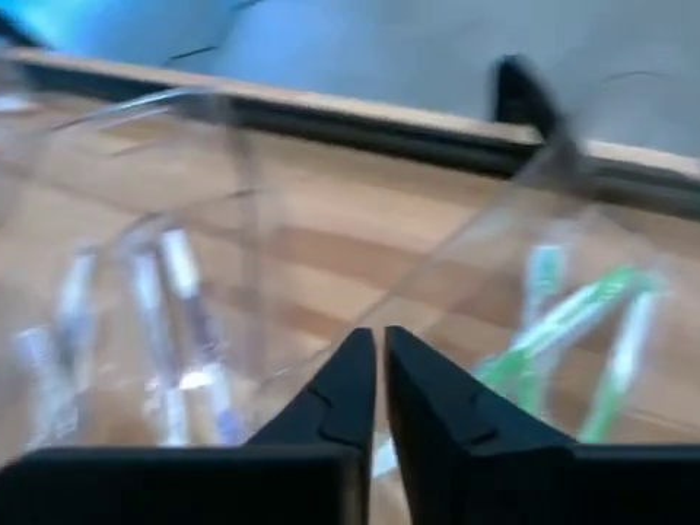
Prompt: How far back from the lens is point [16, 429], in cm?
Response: approx. 33.9 cm

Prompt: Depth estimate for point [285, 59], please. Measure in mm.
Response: approx. 1502 mm

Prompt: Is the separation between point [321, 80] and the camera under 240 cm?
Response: yes

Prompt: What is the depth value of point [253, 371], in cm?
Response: approx. 30.5 cm

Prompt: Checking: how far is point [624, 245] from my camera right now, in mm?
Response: approx. 266 mm

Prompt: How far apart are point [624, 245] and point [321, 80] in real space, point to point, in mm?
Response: approx. 1309 mm

